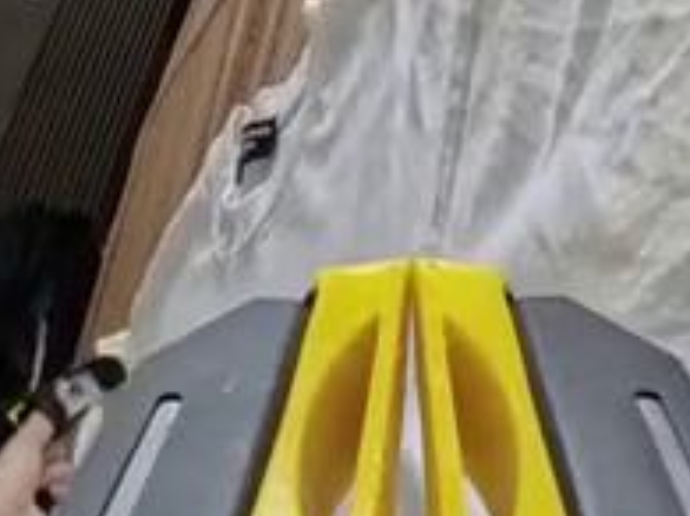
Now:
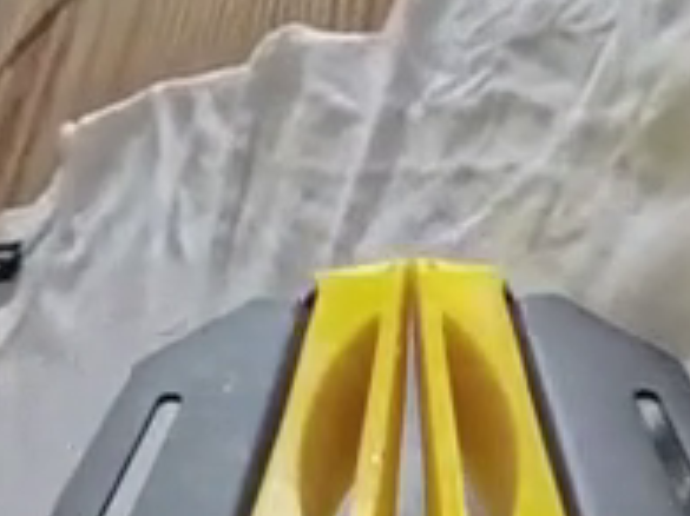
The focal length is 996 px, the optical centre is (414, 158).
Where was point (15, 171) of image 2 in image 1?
[271, 44]
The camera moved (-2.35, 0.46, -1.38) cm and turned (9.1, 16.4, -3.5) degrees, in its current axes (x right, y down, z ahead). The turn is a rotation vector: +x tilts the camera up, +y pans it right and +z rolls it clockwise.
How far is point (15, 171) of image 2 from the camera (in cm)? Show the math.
Match in image 1: (271, 44)
Lens distortion: too large to triangulate
Depth ≈ 80.8 cm
